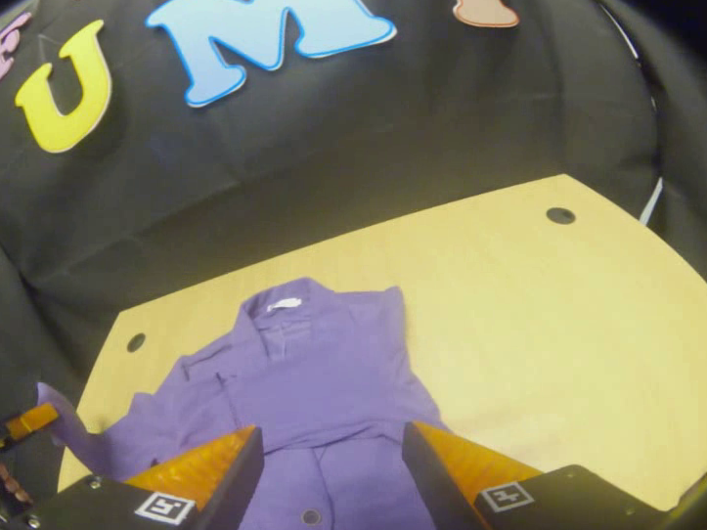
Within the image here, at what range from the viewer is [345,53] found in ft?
1.24

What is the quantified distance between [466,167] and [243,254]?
48.7 cm

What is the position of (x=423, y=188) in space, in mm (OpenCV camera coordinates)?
(134, -165, 569)

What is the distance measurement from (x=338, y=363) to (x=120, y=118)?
57.8cm

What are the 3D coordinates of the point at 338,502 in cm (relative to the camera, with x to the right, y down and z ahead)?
(-0.7, 24.6, 21.1)

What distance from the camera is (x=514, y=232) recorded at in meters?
0.47

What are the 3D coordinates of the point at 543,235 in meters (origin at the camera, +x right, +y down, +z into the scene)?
(0.309, -0.060, 0.442)

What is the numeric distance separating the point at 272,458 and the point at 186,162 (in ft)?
1.72

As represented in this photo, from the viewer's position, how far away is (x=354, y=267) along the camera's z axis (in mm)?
521

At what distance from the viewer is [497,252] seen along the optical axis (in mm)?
446

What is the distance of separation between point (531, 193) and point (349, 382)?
535 millimetres

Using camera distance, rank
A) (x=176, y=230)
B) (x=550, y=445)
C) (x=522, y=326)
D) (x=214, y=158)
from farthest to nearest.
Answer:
(x=176, y=230) → (x=214, y=158) → (x=522, y=326) → (x=550, y=445)

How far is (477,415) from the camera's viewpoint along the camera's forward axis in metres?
0.26

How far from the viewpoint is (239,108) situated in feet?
1.38

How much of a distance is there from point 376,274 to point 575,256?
0.32 meters

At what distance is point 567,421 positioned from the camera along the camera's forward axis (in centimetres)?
21.6

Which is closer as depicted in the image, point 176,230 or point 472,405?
point 472,405

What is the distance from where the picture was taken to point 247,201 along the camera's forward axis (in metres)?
0.54

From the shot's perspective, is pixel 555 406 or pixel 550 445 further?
pixel 555 406

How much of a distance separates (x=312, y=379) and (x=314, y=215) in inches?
14.09

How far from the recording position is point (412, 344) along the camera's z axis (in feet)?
1.19

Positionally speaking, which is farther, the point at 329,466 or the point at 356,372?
the point at 356,372

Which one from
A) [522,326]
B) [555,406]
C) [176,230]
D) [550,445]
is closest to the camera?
[550,445]
